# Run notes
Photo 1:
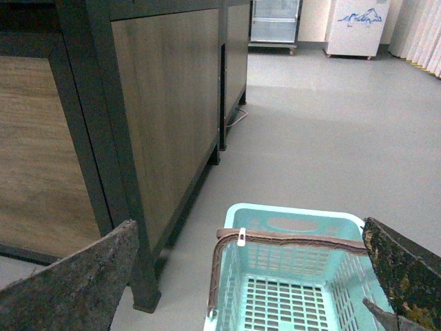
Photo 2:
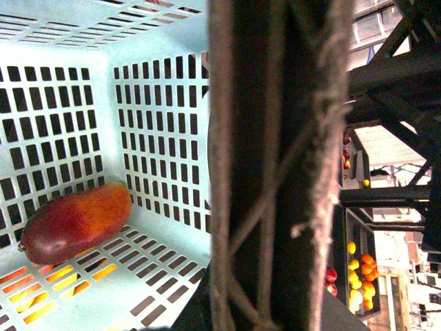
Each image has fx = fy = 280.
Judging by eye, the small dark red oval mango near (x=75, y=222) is 26.6 cm from the camera.
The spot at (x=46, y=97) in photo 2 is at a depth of 26.5 cm.
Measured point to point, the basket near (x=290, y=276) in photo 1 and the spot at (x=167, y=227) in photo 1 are 31.7 cm apart.
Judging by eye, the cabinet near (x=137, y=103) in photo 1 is 43.9 cm from the camera.
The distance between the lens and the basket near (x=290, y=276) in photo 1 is 66.2 cm.
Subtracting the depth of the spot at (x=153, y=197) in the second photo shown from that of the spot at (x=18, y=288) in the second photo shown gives -8.4 cm.
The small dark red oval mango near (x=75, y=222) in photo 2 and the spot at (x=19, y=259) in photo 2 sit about 6.0 cm from each other.
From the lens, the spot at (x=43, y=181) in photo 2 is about 27.5 cm away.
